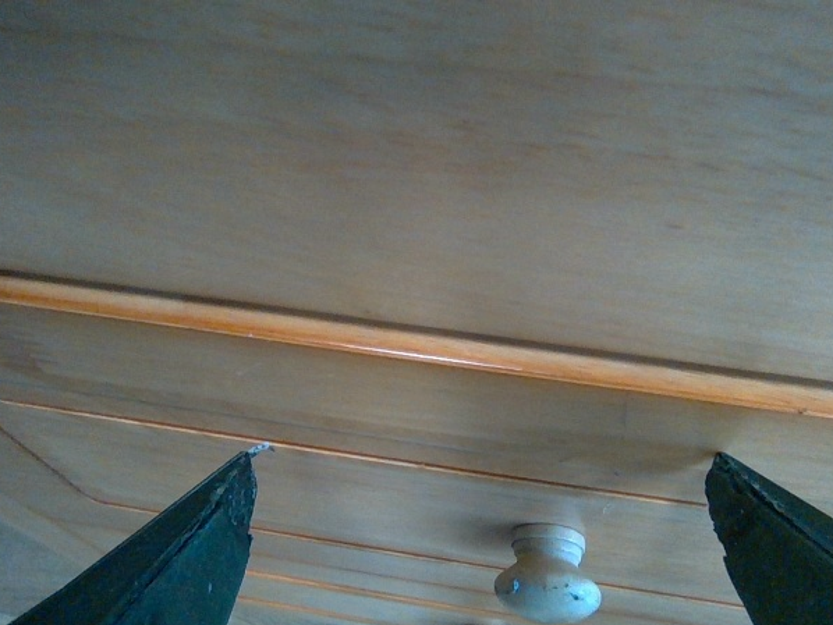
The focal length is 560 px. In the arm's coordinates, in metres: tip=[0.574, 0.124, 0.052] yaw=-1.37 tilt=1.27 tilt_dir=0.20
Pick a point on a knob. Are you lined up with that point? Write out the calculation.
Knob: pixel (546, 576)
Spot straight below the gripper: (469, 464)
Gap right in the image ≈ 0.019 m
Gap up in the image ≈ -0.005 m
Image right, in the arm's axes = (cos(yaw), sin(yaw)) = (cos(-1.37), sin(-1.37)) = (0.199, -0.980)
Image up, in the arm's axes = (-sin(yaw), cos(yaw)) = (0.980, 0.199)
Move = gap right × image right + gap up × image up = 0.019 × (0.199, -0.980) + (-0.005) × (0.980, 0.199) = (-0.001, -0.020) m
Target = tip + move = (0.574, 0.124) + (-0.001, -0.020) = (0.573, 0.104) m
Distance to move = √((-0.001)² + (-0.020)²) = 0.02002 m
Lined up (within 0.02 m)? 0.02002 ≥ 0.02, so no
